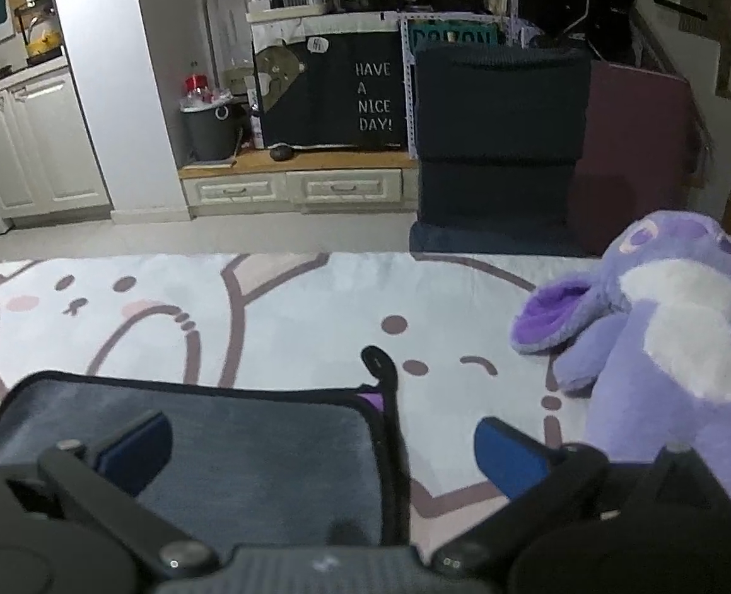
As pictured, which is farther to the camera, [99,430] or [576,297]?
[576,297]

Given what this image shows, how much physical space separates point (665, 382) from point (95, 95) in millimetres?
2211

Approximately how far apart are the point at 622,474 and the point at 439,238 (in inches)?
38.12

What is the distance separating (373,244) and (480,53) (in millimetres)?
1024

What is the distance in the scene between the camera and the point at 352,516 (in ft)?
0.713

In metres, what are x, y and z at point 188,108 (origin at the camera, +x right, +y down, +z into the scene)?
(-0.749, -0.822, 1.812)

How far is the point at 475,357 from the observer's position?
1.037 ft

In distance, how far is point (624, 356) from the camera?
0.238 meters

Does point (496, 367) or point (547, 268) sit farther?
point (547, 268)

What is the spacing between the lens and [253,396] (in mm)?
288

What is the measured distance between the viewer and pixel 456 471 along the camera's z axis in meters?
0.248

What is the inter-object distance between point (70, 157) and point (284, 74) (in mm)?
1160

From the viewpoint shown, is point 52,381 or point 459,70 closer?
point 52,381

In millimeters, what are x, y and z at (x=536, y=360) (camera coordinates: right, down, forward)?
(120, 43, 311)

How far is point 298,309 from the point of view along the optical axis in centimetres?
36.5

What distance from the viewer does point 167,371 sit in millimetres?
318

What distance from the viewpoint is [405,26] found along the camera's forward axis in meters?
1.524

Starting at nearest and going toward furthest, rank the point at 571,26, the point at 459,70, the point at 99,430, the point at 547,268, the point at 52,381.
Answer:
the point at 99,430 → the point at 52,381 → the point at 547,268 → the point at 459,70 → the point at 571,26

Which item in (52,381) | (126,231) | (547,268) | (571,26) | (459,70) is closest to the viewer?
(52,381)

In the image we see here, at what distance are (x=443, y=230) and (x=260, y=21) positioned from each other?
4.034 ft

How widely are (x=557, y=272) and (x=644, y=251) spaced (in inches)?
4.39

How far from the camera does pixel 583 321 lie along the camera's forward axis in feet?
0.978

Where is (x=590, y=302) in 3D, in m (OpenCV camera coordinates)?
(0.157, 0.003, 0.301)
